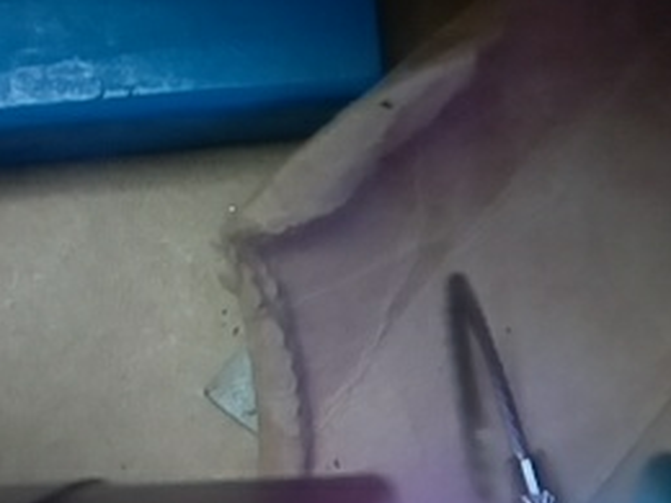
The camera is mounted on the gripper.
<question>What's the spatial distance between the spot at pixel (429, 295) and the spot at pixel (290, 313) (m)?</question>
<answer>0.014 m</answer>
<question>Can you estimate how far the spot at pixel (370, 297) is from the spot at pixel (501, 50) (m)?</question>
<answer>0.028 m</answer>
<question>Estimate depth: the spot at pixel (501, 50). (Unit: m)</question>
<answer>0.082 m</answer>
